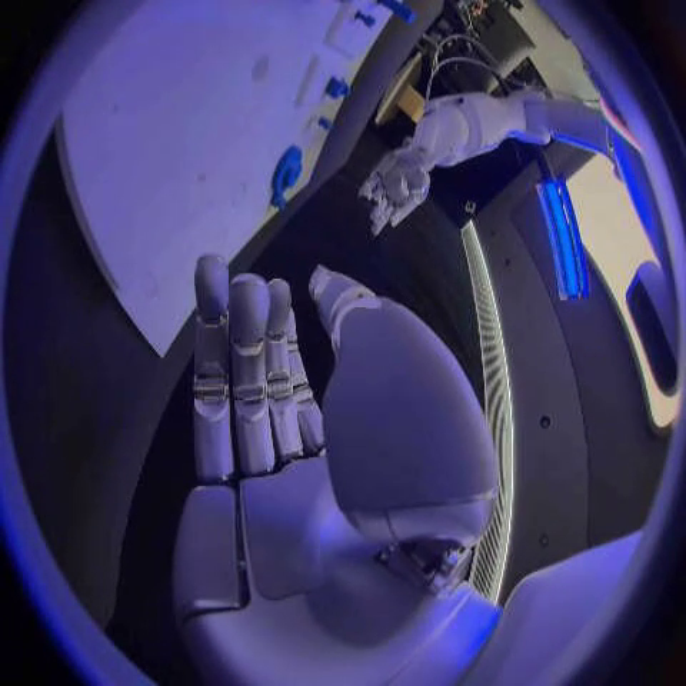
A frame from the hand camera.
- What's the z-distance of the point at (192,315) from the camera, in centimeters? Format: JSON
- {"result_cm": 20.5}
